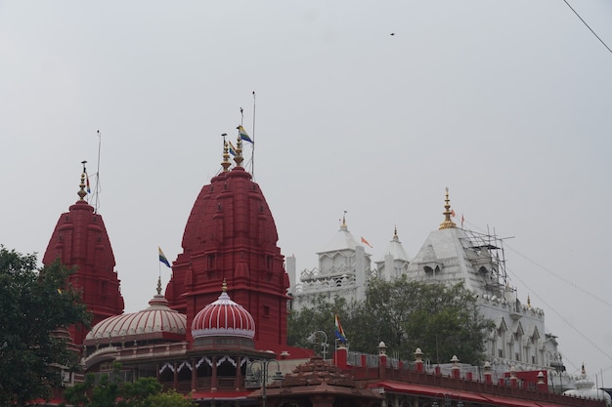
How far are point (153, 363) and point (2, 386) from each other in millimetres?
10254

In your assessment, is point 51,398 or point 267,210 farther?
point 267,210

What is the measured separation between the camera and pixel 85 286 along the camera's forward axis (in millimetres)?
68438

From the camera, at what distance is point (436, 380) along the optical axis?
172 feet

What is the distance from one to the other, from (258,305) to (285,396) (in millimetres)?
16360

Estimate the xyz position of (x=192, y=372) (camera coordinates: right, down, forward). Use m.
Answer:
(-5.76, 8.55, 52.81)

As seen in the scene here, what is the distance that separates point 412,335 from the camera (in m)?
76.3

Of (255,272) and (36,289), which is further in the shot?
(255,272)

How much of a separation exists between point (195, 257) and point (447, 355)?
70.2 ft

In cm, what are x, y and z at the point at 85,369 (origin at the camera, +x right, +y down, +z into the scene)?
(-1224, 923, 5800)

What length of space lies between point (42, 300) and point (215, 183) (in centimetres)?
2520

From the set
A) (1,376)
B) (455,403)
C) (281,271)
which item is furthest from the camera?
(281,271)

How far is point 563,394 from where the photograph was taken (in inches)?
2741

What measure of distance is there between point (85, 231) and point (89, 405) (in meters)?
27.7

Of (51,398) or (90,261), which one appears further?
(90,261)

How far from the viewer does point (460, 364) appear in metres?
69.2

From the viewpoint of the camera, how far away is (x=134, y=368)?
181 ft

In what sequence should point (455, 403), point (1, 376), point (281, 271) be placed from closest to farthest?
1. point (1, 376)
2. point (455, 403)
3. point (281, 271)

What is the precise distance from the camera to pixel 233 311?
5238 cm

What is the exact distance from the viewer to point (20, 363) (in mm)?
45188

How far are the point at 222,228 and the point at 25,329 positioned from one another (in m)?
18.4

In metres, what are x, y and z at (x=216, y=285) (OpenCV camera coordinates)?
(-5.30, 4.86, 61.88)

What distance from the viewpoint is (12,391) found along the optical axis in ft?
150
